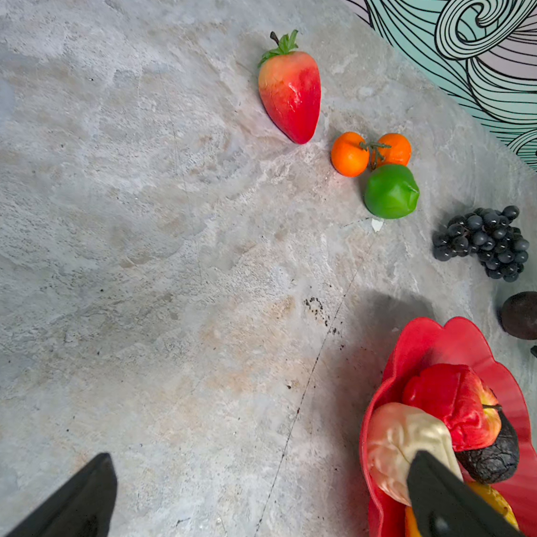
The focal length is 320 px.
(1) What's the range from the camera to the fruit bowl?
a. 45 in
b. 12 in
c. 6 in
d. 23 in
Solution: b
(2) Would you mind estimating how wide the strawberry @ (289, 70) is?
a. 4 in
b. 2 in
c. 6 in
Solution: b
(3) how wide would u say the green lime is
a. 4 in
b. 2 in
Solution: b
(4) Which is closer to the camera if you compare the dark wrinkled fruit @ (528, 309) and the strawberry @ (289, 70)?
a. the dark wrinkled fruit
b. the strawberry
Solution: b
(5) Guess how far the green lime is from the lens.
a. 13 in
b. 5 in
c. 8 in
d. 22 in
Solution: a
